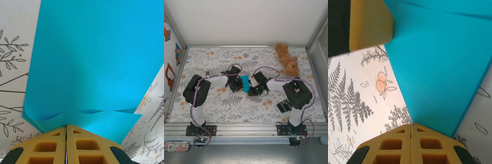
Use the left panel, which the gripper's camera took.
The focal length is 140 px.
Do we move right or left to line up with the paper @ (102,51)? right
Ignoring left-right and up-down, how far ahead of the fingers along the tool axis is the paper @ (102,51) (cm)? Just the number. 0.5
